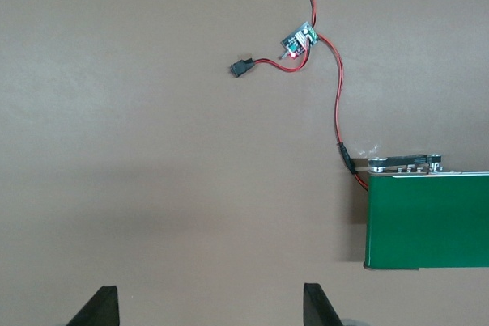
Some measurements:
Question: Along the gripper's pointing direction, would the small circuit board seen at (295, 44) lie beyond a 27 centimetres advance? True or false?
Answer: True

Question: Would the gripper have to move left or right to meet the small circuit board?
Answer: Pretty sure it's right.

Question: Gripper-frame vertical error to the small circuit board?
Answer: 23.9 centimetres up in the tool frame.

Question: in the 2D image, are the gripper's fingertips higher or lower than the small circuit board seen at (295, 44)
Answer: In the 2D image, the gripper's fingertips appear lower than the small circuit board seen at (295, 44).

